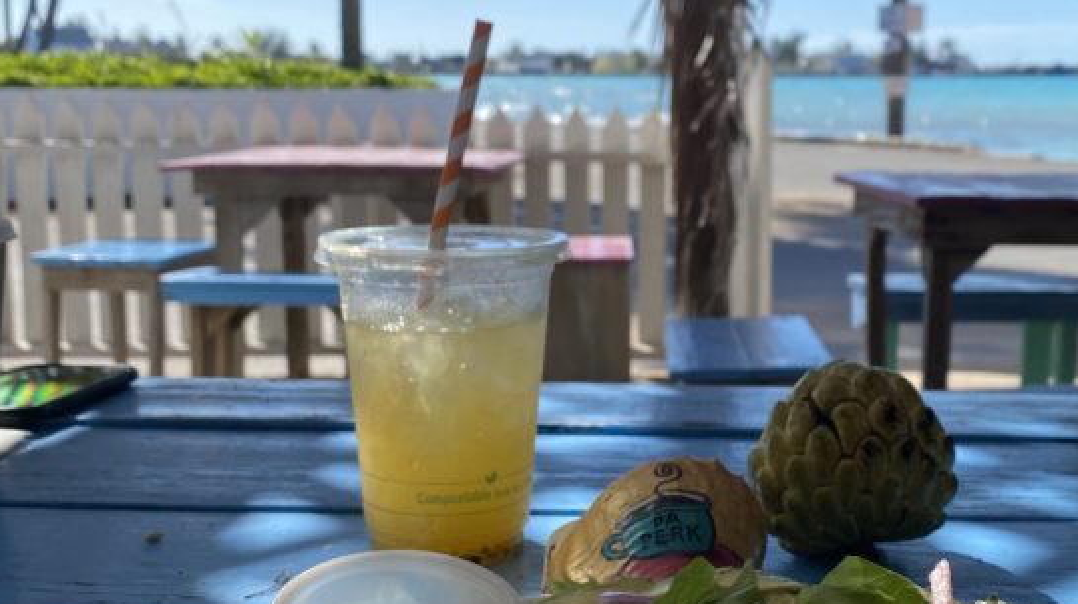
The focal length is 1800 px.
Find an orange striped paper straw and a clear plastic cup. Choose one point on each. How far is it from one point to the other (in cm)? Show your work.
Orange striped paper straw: pixel (458, 138), depth: about 68.7 cm
Clear plastic cup: pixel (446, 378), depth: about 67.3 cm
Gap across the image: about 9.1 cm
Depth gap = 68.7 - 67.3 = 1.4 cm
Straight-line distance = sqrt(gap across the image^2 + depth gap^2) = sqrt(9.1^2 + 1.4^2) = 9.2 cm
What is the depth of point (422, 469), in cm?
67.9
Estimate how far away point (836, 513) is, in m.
0.675
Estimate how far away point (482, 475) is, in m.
0.684
